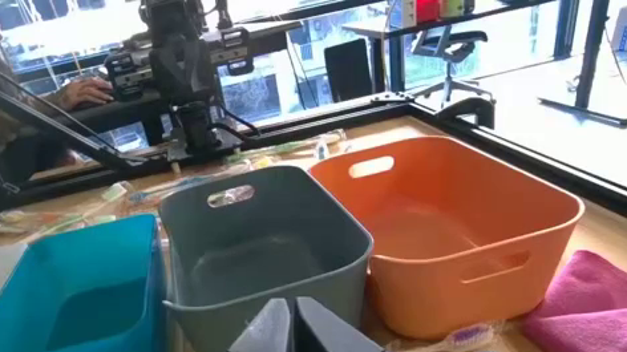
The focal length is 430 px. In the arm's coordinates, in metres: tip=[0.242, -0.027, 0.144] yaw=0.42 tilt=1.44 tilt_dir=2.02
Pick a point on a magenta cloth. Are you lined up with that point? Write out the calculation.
Magenta cloth: at (606, 312)
Spot straight below the gripper: below the picture
Gap right in the picture: about 0.177 m
Gap up in the picture: about 0.118 m
Picture right, in the arm's axes = (cos(yaw), sin(yaw)) = (cos(0.42), sin(0.42)) = (0.913, 0.408)
Picture up, in the arm's axes = (-sin(yaw), cos(yaw)) = (-0.408, 0.913)
Move = gap right * picture right + gap up * picture up = 0.177 * (0.913, 0.408) + 0.118 * (-0.408, 0.913) = (0.113, 0.180) m
Goal = tip + move = (0.242, -0.027) + (0.113, 0.180) = (0.355, 0.153) m
Distance to move = sqrt(0.113^2 + 0.180^2) = 0.213 m
Lined up (within 0.02 m)? 0.213 >= 0.02, so no
